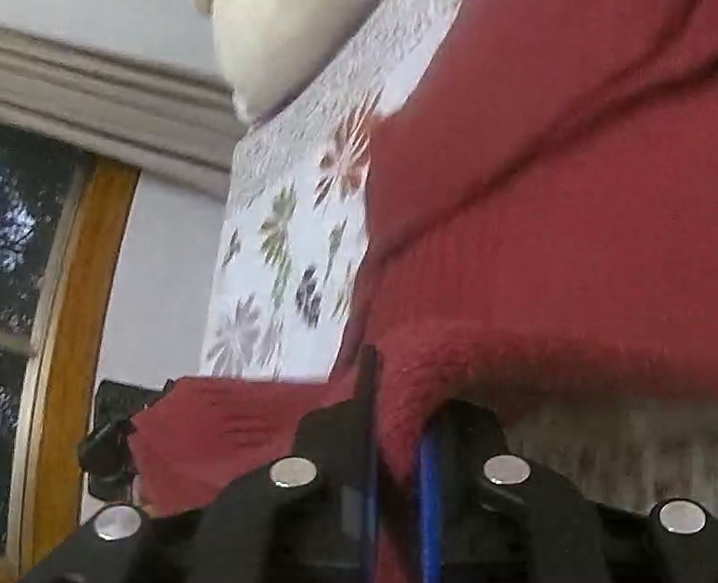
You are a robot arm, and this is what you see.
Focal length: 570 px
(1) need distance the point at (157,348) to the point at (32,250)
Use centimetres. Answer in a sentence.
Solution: The estimated distance from the point at (32,250) to the point at (157,348) is 47.4 cm.
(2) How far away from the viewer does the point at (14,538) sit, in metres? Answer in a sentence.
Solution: The camera sees the point at (14,538) at a depth of 1.262 m.
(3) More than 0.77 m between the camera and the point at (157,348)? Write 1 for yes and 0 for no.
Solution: 1
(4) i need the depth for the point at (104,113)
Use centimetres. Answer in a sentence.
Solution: The distance from the camera to the point at (104,113) is 146.3 cm.
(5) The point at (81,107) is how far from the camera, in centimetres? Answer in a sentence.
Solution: The camera sees the point at (81,107) at a depth of 143.6 cm.
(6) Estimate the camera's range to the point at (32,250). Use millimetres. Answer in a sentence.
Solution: The camera sees the point at (32,250) at a depth of 1467 mm.
